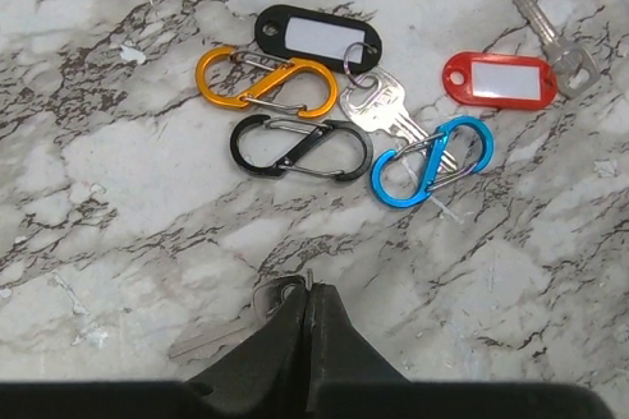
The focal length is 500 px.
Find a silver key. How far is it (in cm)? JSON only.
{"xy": [568, 58], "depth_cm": 20.7}
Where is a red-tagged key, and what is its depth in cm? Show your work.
Position in the image: (480, 79)
Edge pixels: (442, 77), (556, 85)
Span in the image = √((556 - 442)² + (85 - 77)²) = 114 px
Real span ≈ 4.9 cm
Distance from the camera = focal length · real span / span in the image = 500 · 4.9 / 114 = 21.5 cm
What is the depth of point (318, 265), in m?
0.18
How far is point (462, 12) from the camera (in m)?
0.21
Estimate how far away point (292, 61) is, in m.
0.18
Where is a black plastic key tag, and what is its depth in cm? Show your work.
Position in the image: (289, 32)
Edge pixels: (256, 22), (380, 54)
Span in the image = √((380 - 256)² + (54 - 22)²) = 128 px
Real span ≈ 4.9 cm
Distance from the camera = focal length · real span / span in the image = 500 · 4.9 / 128 = 19.1 cm
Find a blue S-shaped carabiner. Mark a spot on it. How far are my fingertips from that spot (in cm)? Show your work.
Where the fingertips would meet: pixel (311, 296), depth ≈ 14.9 cm
Blue S-shaped carabiner: pixel (437, 143), depth ≈ 18.8 cm
Ahead = object depth - fingertip depth = 18.8 - 14.9 = 3.9 cm
Right of the fingertips ≈ 4.5 cm
Down from the fingertips ≈ -5.2 cm
Total distance = √(ahead² + right² + down²) = √(3.9² + 4.5² + (-5.2)²) = 7.9 cm
